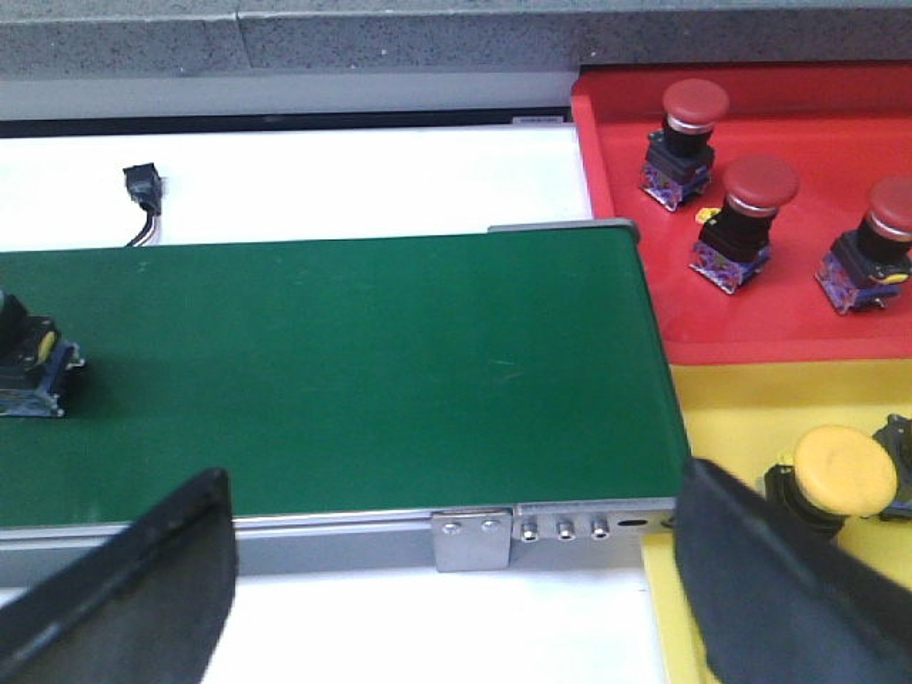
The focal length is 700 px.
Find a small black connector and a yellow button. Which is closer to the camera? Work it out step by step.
Small black connector: pixel (144, 181), depth: about 47.3 cm
Yellow button: pixel (844, 470), depth: about 27.6 cm
Compare the depths: 27.6 < 47.3
Answer: yellow button
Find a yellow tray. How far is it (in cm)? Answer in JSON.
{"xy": [748, 413], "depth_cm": 37.4}
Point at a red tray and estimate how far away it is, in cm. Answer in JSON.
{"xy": [837, 120], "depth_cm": 50.8}
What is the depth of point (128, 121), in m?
0.528
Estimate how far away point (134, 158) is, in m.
0.510
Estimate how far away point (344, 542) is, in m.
0.296
